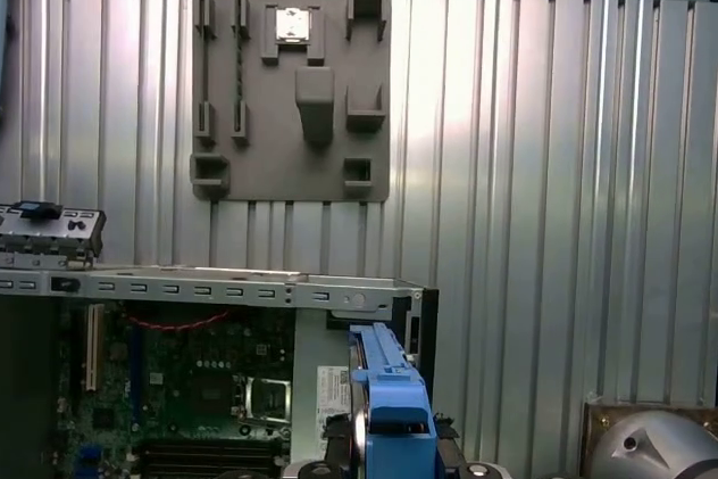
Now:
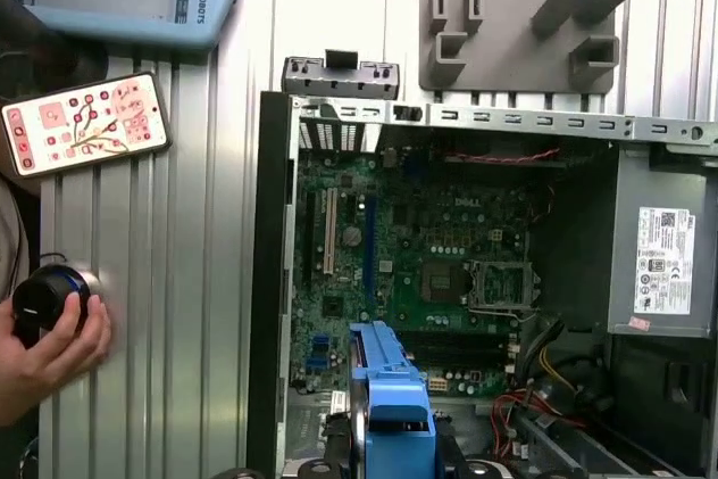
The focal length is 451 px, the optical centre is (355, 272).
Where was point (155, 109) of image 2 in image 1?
out of view
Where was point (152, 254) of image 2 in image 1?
out of view
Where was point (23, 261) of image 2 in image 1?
out of view
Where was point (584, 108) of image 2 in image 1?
[362, 216]
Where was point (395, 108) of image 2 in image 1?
[53, 279]
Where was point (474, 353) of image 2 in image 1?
[244, 464]
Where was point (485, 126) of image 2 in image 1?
[144, 297]
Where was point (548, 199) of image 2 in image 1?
hidden
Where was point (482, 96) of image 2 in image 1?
[258, 205]
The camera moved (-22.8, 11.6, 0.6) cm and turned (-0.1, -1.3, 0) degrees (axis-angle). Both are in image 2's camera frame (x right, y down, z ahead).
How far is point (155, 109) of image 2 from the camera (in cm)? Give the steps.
In image 1: out of view, so can't triangulate
Depth by eye ≈ 45.6 cm
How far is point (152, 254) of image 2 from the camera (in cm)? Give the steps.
In image 1: out of view, so can't triangulate
Depth by eye ≈ 47.5 cm
